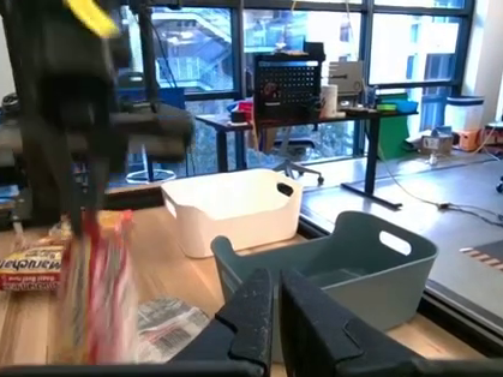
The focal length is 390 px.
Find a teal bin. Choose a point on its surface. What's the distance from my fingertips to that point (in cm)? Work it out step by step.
Where the fingertips would meet: pixel (280, 284), depth ≈ 10.9 cm
Teal bin: pixel (369, 263), depth ≈ 46.4 cm
Forward = object depth - fingertip depth = 46.4 - 10.9 = 35.5 cm
Right of the fingertips ≈ 14.0 cm
Down from the fingertips ≈ 3.6 cm
Straight-line distance = √(forward² + right² + down²) = √(35.5² + 14.0² + 3.6²) = 38.3 cm
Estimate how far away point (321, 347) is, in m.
0.066
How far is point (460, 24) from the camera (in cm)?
459.3
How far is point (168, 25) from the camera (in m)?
3.314
